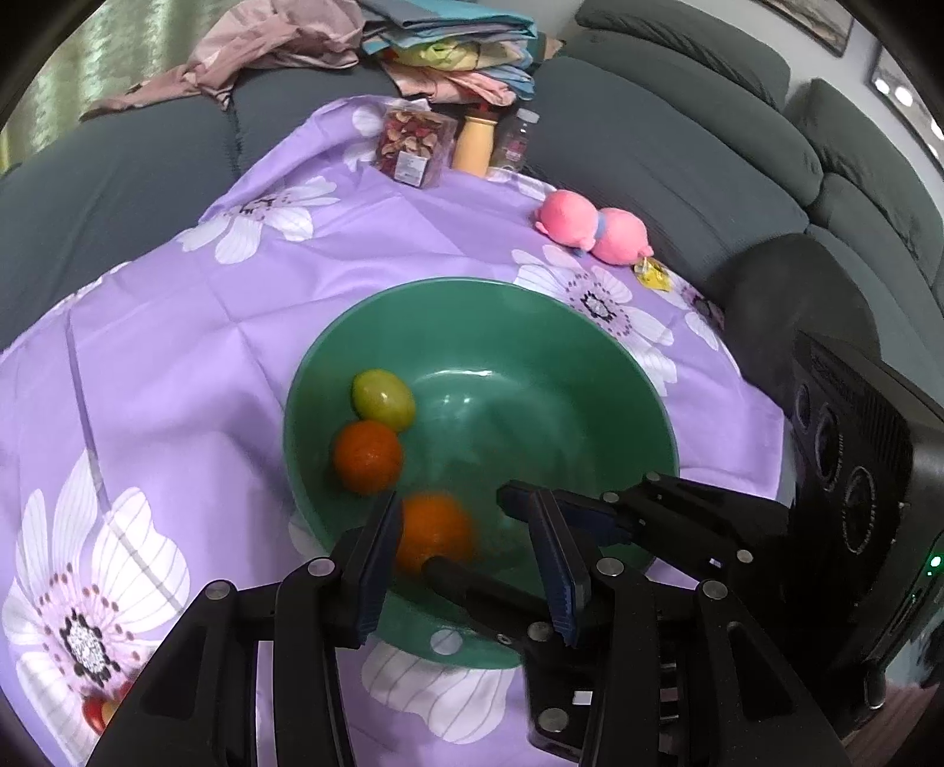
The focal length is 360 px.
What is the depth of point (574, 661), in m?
0.073
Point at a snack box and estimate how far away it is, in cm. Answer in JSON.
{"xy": [412, 147], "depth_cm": 42.0}
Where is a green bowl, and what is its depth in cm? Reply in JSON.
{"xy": [620, 377], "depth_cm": 21.9}
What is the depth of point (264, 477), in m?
0.171
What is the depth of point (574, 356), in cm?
24.0
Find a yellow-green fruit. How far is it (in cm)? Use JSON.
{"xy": [382, 400], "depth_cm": 21.4}
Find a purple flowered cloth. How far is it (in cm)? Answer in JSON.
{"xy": [195, 330], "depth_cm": 23.5}
